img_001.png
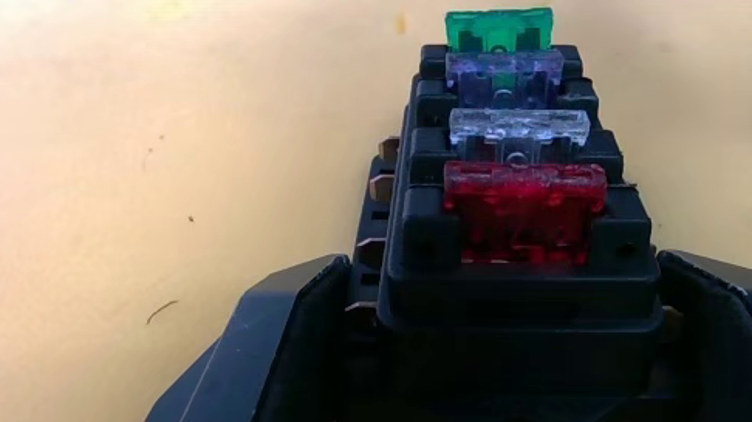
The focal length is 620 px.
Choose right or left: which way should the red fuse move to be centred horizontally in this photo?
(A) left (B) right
(A) left
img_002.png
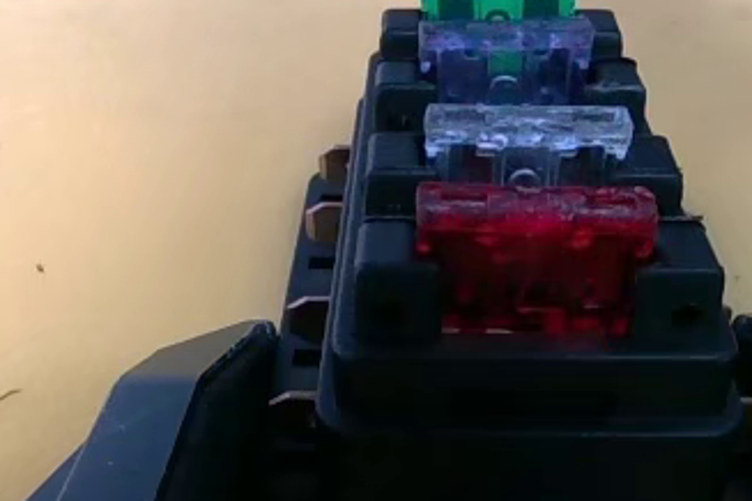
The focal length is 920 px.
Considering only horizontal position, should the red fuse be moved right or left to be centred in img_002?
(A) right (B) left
(B) left
